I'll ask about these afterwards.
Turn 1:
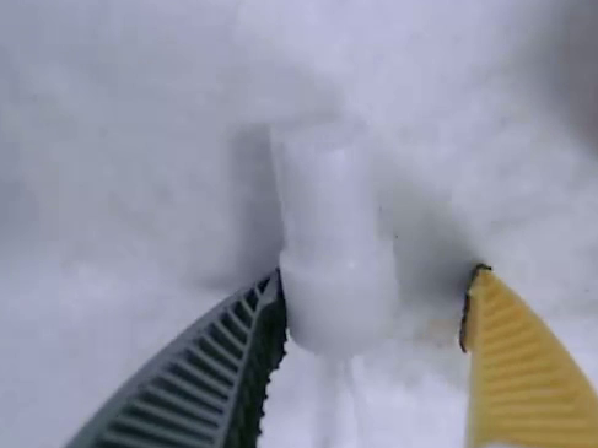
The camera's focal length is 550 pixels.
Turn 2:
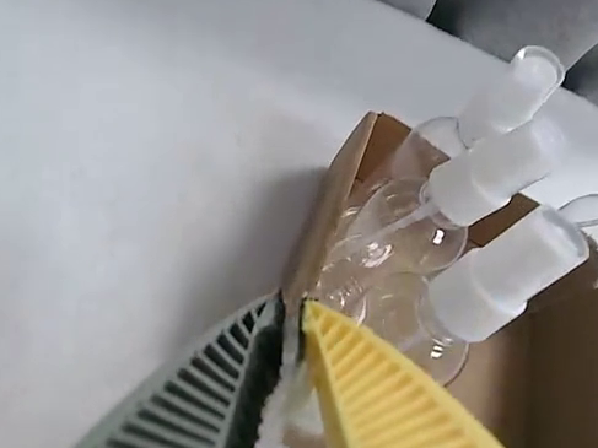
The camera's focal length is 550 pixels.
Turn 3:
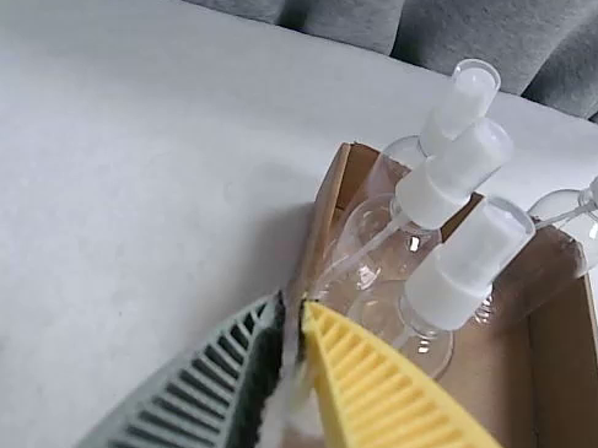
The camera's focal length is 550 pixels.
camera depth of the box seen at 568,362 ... 0.28m.
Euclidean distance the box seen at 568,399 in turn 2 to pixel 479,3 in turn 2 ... 0.27m.
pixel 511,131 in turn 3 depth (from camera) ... 0.42m.
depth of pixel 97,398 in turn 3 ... 0.24m.
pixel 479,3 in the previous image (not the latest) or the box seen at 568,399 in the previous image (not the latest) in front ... The box seen at 568,399 in the previous image (not the latest).
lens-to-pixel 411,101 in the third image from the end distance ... 0.10m.
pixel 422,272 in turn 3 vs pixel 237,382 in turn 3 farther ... Pixel 422,272 in turn 3.
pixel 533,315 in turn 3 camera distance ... 0.31m.
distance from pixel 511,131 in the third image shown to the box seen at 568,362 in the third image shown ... 0.20m.
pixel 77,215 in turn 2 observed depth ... 0.25m.
